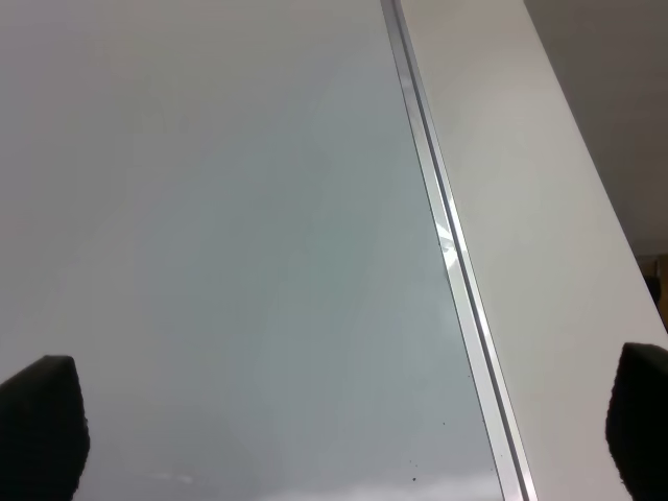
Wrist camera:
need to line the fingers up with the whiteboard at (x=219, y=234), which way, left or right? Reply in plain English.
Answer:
To center on the whiteboard, the arm must translate left.
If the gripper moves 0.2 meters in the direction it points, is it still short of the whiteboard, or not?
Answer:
yes
